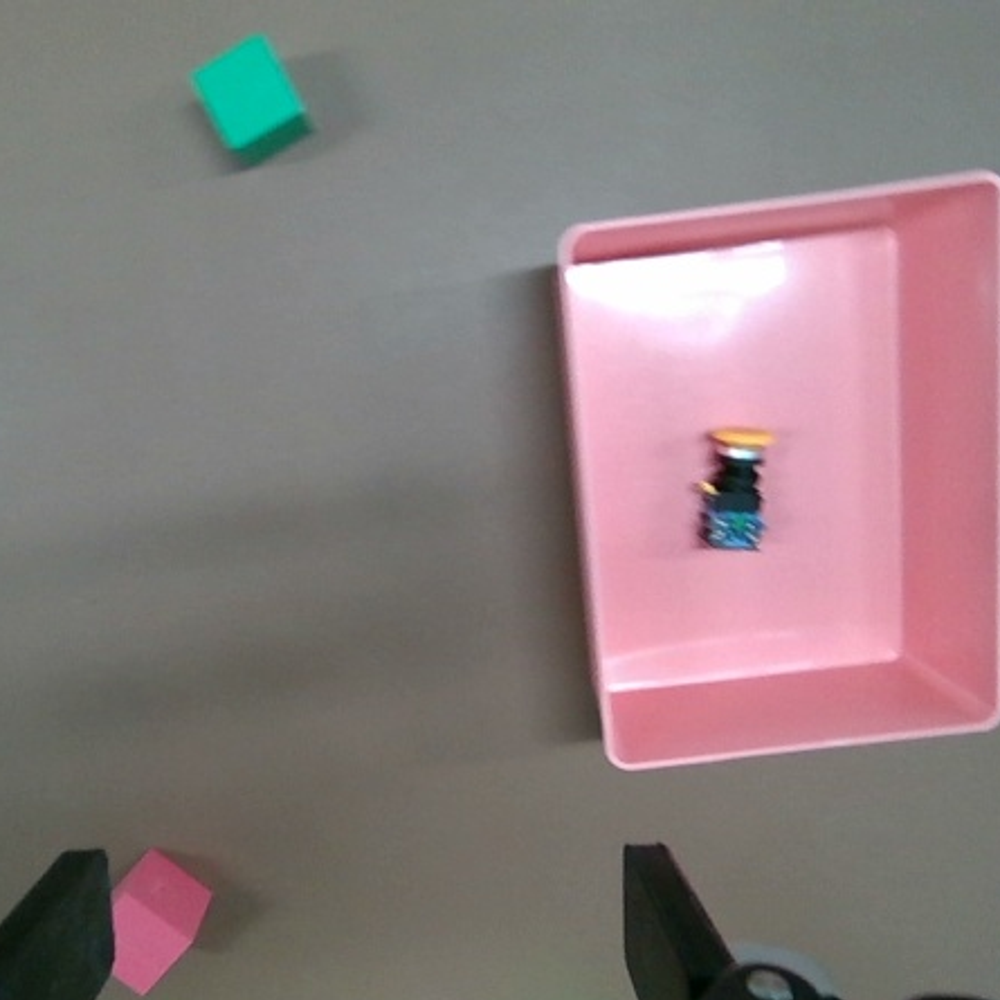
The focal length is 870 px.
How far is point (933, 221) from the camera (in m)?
0.522
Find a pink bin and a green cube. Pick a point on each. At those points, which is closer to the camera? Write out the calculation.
Pink bin: at (837, 320), depth ≈ 57.0 cm
Green cube: at (252, 102), depth ≈ 50.4 cm
Compare the depths: 50.4 < 57.0
Closer: green cube
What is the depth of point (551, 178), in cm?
55.4
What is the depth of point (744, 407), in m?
0.583
